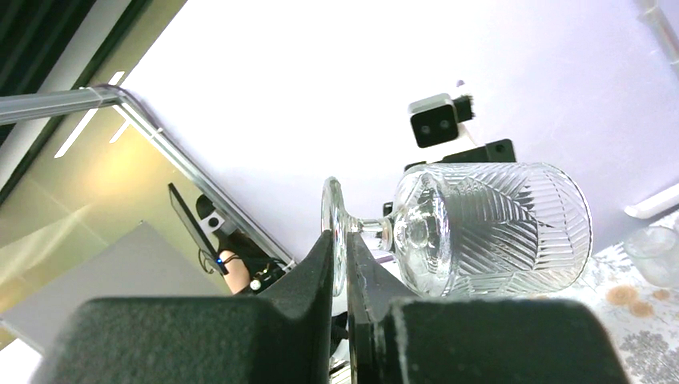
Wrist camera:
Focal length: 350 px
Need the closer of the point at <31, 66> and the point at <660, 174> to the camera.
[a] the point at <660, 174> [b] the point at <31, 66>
a
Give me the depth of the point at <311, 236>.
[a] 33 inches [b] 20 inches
a
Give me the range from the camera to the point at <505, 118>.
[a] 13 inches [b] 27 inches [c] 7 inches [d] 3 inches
b
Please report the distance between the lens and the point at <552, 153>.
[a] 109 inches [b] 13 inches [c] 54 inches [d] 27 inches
d
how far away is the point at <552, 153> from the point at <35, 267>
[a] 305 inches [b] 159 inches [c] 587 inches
b
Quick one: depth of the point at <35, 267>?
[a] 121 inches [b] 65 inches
a
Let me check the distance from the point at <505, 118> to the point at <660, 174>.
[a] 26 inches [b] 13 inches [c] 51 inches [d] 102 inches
b
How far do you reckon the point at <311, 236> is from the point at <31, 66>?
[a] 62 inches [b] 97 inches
b
